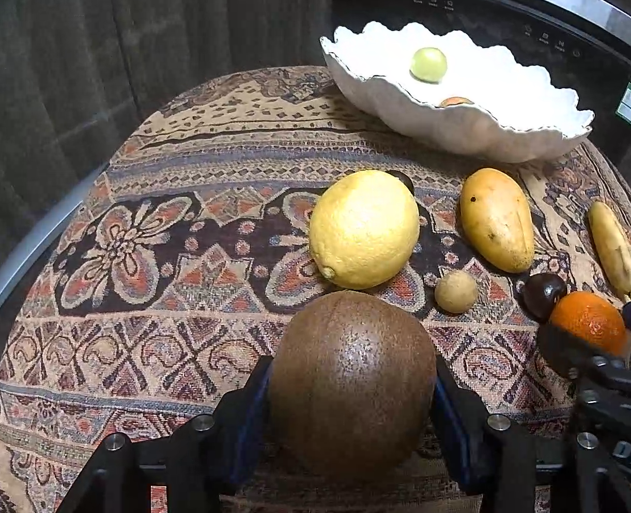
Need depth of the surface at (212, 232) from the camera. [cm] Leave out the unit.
19.3

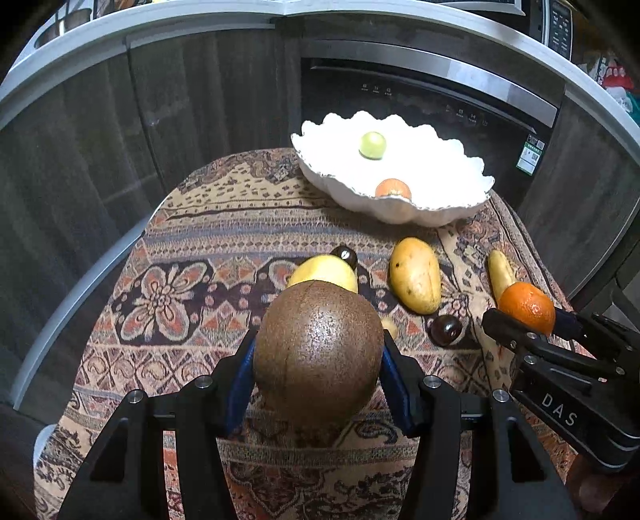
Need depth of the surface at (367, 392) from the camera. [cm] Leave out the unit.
8.8

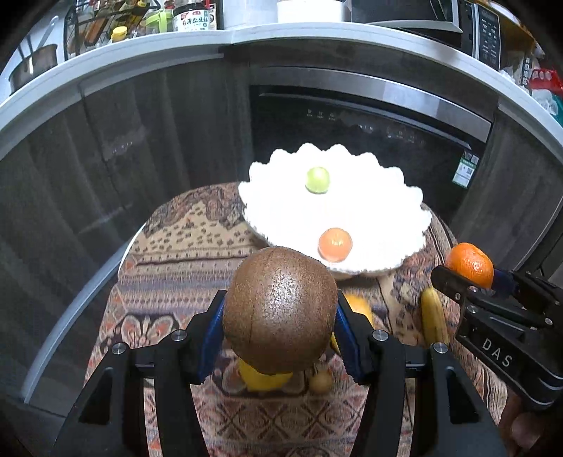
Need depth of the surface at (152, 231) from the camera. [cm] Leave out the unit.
33.0

